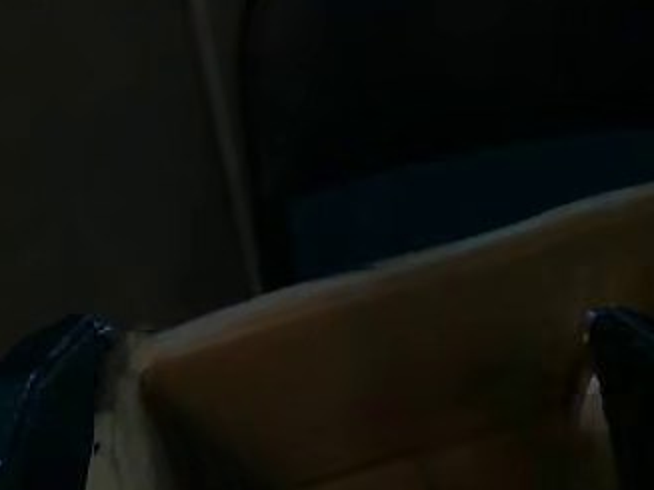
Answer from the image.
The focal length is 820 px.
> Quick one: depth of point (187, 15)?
Maybe 650 mm.
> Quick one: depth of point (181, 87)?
Maybe 699 mm.
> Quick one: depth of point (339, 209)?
Maybe 480 mm.
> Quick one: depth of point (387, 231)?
Maybe 482 mm.
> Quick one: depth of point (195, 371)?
Maybe 394 mm.
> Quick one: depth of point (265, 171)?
Maybe 469 mm.
